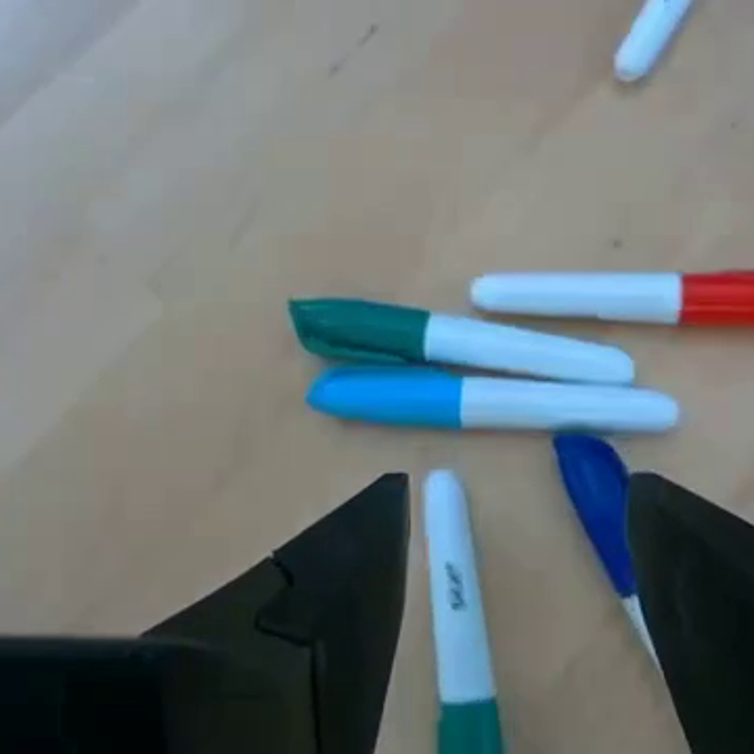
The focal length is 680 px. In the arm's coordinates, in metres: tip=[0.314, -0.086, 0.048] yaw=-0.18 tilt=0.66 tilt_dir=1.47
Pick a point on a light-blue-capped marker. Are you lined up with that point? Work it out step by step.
Light-blue-capped marker: pixel (480, 403)
Spot straight below the gripper: (492, 535)
Error right in the picture: about -0.002 m
Error up in the picture: about 0.029 m
Picture right, in the arm's axes = (cos(yaw), sin(yaw)) = (cos(-0.18), sin(-0.18)) = (0.984, -0.179)
Picture up, in the arm's axes = (-sin(yaw), cos(yaw)) = (0.179, 0.984)
Move = error right * picture right + error up * picture up = -0.002 * (0.984, -0.179) + 0.029 * (0.179, 0.984) = (0.003, 0.029) m
Target = tip + move = (0.314, -0.086) + (0.003, 0.029) = (0.317, -0.057) m
Distance to move = sqrt(0.003^2 + 0.029^2) = 0.029 m
Lined up (within 0.02 m)? 0.029 >= 0.02, so no
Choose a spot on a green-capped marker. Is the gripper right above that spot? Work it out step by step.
Green-capped marker: pixel (451, 342)
Spot straight below the gripper: (492, 535)
Error right in the picture: about -0.009 m
Error up in the picture: about 0.045 m
Picture right, in the arm's axes = (cos(yaw), sin(yaw)) = (cos(-0.18), sin(-0.18)) = (0.984, -0.179)
Picture up, in the arm's axes = (-sin(yaw), cos(yaw)) = (0.179, 0.984)
Move = error right * picture right + error up * picture up = -0.009 * (0.984, -0.179) + 0.045 * (0.179, 0.984) = (-0.001, 0.046) m
Target = tip + move = (0.314, -0.086) + (-0.001, 0.046) = (0.313, -0.040) m
Distance to move = sqrt((-0.001)^2 + 0.046^2) = 0.046 m
Lined up (within 0.02 m)? 0.046 >= 0.02, so no
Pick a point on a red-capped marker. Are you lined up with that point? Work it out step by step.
Red-capped marker: pixel (662, 298)
Spot straight below the gripper: (492, 535)
Error right in the picture: about 0.042 m
Error up in the picture: about 0.054 m
Picture right, in the arm's axes = (cos(yaw), sin(yaw)) = (cos(-0.18), sin(-0.18)) = (0.984, -0.179)
Picture up, in the arm's axes = (-sin(yaw), cos(yaw)) = (0.179, 0.984)
Move = error right * picture right + error up * picture up = 0.042 * (0.984, -0.179) + 0.054 * (0.179, 0.984) = (0.051, 0.046) m
Target = tip + move = (0.314, -0.086) + (0.051, 0.046) = (0.365, -0.040) m
Distance to move = sqrt(0.051^2 + 0.046^2) = 0.069 m
Lined up (within 0.02 m)? 0.069 >= 0.02, so no
